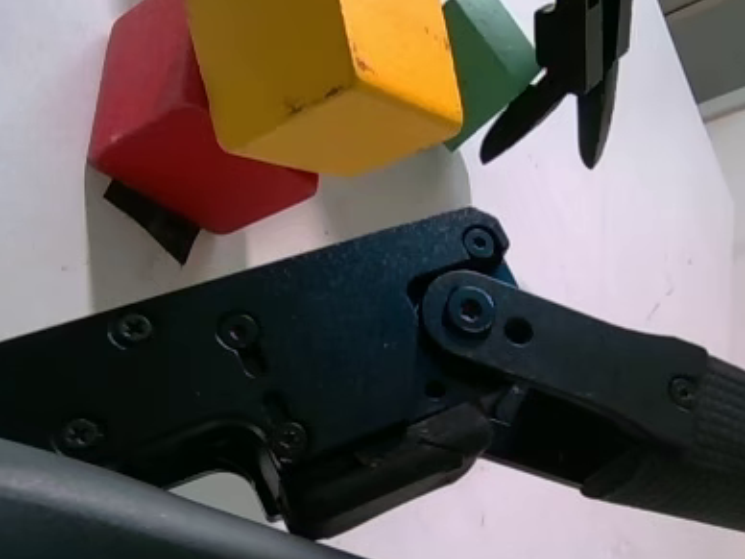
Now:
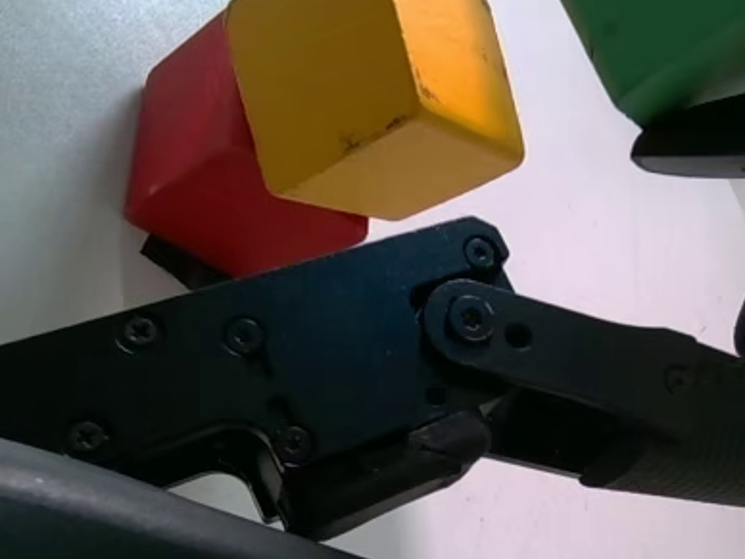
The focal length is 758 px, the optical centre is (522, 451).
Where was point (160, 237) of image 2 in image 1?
[123, 183]
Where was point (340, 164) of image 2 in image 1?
[285, 126]
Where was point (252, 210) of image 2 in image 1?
[209, 162]
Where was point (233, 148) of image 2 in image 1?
[188, 105]
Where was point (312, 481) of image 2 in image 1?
on the gripper
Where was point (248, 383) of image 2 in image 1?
on the gripper
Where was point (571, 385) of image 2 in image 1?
on the gripper
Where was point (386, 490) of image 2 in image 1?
on the gripper
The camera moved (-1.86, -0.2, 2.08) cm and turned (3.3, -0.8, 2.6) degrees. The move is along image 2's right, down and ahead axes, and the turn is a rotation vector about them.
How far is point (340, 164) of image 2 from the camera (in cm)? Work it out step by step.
Same point in image 1: (285, 126)
Lens distortion: small
With the camera's turn undone = (285, 126) rotated by (-3.3, 0.8, -2.6) degrees = (289, 188)
Shift in x = 289 - 340 = -51 px
Pixels from centre = 289 - 522 = -233 px
Depth = (focal length * move right - pixels from centre * move ahead) / shift = (758 * (-1.86) - (-233) * 2.08) / (-51) = (-1409.88 - (-484.64)) / (-51) = -925.24 / (-51) = 18.1 cm
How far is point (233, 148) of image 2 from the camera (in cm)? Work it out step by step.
Same point in image 1: (188, 105)
Lens distortion: small
With the camera's turn undone = (188, 105) rotated by (-3.3, 0.8, -2.6) degrees = (194, 173)
Shift in x = 194 - 233 = -39 px
Pixels from centre = 194 - 522 = -328 px
Depth = (focal length * move right - pixels from centre * move ahead) / shift = (758 * (-1.86) - (-328) * 2.08) / (-39) = (-1409.88 - (-682.24)) / (-39) = -727.64 / (-39) = 18.7 cm
